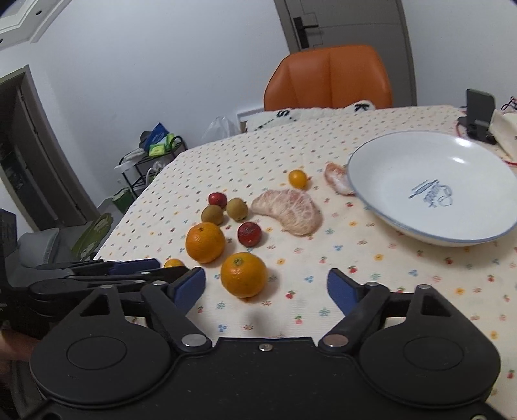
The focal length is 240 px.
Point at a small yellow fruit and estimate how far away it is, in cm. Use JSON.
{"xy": [297, 179], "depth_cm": 29.6}
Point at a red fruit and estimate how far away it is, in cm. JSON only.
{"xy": [249, 234], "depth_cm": 23.9}
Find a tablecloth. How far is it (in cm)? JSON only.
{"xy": [404, 275], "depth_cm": 16.8}
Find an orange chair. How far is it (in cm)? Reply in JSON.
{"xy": [330, 78], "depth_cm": 74.2}
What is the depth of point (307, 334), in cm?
15.8
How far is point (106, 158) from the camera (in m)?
2.059
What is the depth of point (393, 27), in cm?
112.0
